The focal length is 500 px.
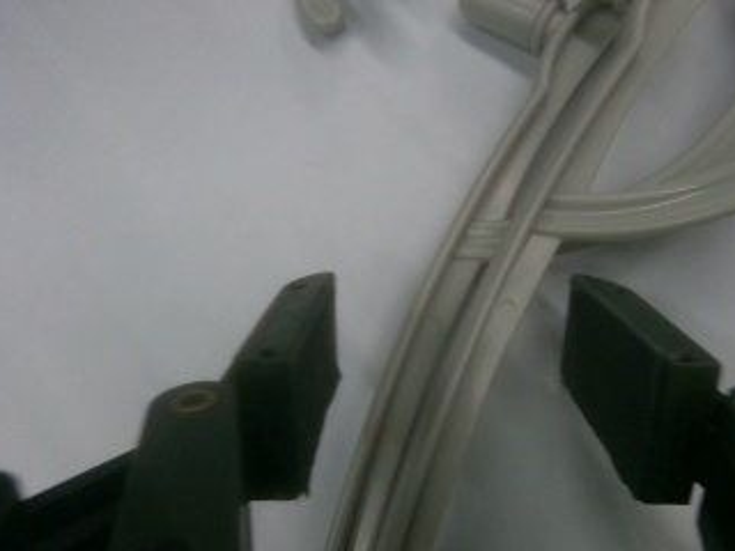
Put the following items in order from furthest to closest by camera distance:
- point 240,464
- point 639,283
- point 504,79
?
point 504,79
point 639,283
point 240,464

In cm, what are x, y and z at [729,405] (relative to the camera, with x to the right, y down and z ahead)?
(4.7, 1.7, 6.1)

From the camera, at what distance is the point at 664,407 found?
0.212 feet

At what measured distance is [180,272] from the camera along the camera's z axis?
0.136m

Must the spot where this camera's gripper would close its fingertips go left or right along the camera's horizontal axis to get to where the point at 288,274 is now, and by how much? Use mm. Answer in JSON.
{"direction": "left", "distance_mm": 37}

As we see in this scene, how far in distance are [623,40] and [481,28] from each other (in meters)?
0.047

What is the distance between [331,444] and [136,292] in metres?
0.067

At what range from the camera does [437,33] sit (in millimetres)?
139

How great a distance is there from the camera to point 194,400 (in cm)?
6.6

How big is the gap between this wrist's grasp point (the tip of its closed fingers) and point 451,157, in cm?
4.1

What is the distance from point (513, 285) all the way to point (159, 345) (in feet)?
0.298

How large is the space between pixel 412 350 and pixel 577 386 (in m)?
0.038

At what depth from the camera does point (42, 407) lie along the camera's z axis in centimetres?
13.5

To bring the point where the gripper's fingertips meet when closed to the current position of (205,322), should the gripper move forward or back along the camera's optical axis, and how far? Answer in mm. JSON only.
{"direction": "forward", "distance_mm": 19}

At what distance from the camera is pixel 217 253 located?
13.5 cm

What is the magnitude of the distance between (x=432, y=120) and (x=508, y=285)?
0.058m

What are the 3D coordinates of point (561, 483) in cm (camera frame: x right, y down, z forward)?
(4.1, 4.4, 10.3)

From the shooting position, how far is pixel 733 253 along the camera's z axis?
0.107 meters

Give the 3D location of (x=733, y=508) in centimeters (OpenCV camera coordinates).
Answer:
(4.5, 2.9, 5.7)

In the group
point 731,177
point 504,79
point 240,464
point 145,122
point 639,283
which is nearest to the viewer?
point 240,464

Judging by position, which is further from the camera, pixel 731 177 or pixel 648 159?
pixel 648 159

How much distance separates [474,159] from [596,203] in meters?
0.040

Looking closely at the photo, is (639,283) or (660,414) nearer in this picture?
(660,414)

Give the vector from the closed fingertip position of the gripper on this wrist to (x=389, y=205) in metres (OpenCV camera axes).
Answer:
(-0.012, -0.024, 0.017)

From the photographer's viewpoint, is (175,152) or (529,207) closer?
(529,207)

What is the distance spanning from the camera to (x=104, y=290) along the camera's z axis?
0.459ft

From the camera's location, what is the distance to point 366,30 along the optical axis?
0.144 m
